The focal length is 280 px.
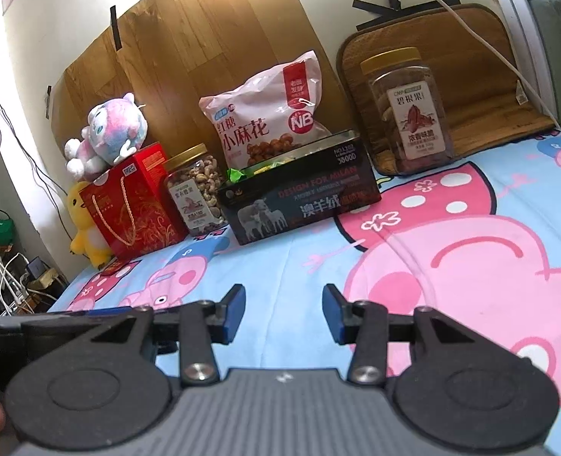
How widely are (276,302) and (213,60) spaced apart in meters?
0.47

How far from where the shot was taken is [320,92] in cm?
45.0

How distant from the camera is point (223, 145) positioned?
506mm

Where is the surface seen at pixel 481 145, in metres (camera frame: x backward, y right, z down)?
(-0.324, 0.292, -0.119)

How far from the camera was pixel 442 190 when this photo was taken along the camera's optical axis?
0.934 feet

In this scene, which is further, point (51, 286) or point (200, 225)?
point (51, 286)

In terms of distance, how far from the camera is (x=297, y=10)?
0.41 metres

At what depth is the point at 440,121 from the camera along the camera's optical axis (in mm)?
312

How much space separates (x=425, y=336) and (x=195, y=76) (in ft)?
1.92

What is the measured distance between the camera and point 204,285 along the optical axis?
0.33 m

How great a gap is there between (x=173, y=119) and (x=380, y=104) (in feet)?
1.42

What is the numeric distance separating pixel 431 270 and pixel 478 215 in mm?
85

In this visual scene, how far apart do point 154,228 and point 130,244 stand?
6.9 centimetres

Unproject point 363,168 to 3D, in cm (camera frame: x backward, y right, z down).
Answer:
(-32.3, 9.9, -7.1)

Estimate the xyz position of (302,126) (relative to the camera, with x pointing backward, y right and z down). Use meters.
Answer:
(-0.443, 0.036, -0.167)

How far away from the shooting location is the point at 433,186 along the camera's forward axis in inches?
11.92

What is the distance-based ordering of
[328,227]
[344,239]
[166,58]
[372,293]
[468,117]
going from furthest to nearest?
[166,58] → [468,117] → [328,227] → [344,239] → [372,293]

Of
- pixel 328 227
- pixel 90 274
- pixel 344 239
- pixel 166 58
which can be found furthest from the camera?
pixel 90 274

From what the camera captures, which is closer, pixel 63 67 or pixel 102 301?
pixel 102 301

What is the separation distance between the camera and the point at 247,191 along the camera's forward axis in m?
0.36

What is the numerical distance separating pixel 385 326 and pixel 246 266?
26.2 centimetres

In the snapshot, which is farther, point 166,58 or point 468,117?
point 166,58

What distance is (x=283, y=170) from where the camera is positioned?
0.34 meters
